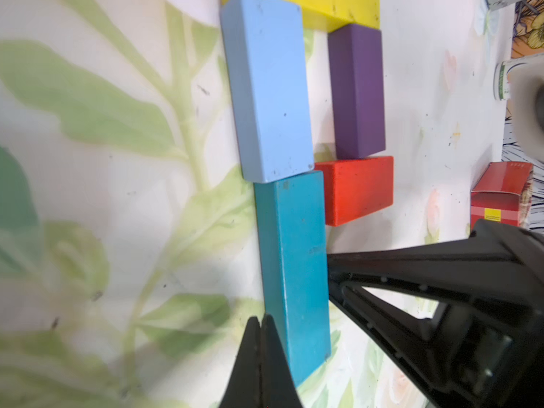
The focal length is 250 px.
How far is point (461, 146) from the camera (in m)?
0.278
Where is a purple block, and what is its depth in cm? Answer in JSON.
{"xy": [354, 41], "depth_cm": 11.8}
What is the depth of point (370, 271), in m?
0.120
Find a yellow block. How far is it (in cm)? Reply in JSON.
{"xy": [334, 3], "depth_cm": 10.7}
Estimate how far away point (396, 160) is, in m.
0.185
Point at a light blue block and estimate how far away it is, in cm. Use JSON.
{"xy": [262, 21], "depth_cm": 8.6}
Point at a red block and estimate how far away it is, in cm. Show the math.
Pixel: (359, 182)
Opposite edges: (353, 160), (359, 217)
Size in pixels = sqrt((359 - 353)**2 + (217 - 160)**2) = 57 px
True size ~ 2.9 cm
Distance from the camera = focal length * true size / size in pixels = 250 * 2.9 / 57 = 12.7 cm
